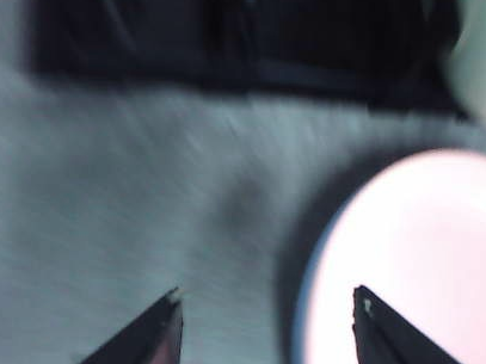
Prompt: Robot, how far forward along the gripper's axis is the pink plate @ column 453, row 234 from your fingertips?
a: 92 mm
b: 152 mm
Response: b: 152 mm

Prompt: can u tell if the pink plate is left or right of gripper
a: right
b: left
Response: a: right

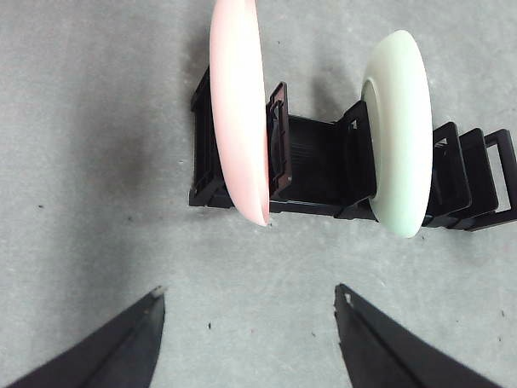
Prompt: Robot, how far forward along the gripper's axis is the black rack @ column 321, row 161 from your fingertips?
a: 163 mm
b: 79 mm
c: 337 mm
d: 38 mm
Response: c: 337 mm

Prompt: can u tell if the black rack @ column 321, row 161 is left or right of gripper
a: right
b: left
Response: a: right

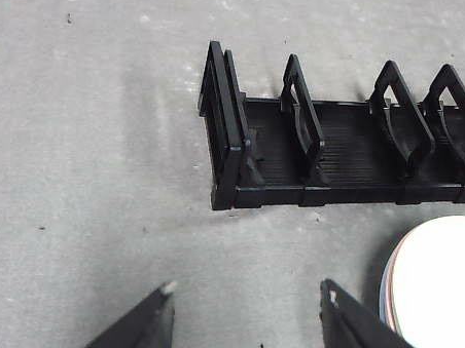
Prompt: Robot, how far forward along the gripper's axis is the black rack @ column 292, row 148 from your fingertips?
a: 165 mm
b: 571 mm
c: 1064 mm
d: 307 mm
Response: d: 307 mm

Prompt: can u tell if the black rack @ column 292, row 148 is left or right of gripper
a: right
b: left
Response: a: right

